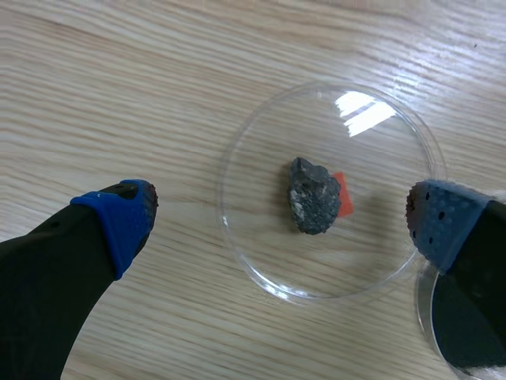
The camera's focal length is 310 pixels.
| grip width for the rough dark grey mineral at (314, 196) | 1.9cm |
| object length the rough dark grey mineral at (314, 196) | 2.8cm |
| measured depth of the rough dark grey mineral at (314, 196) | 11.9cm |
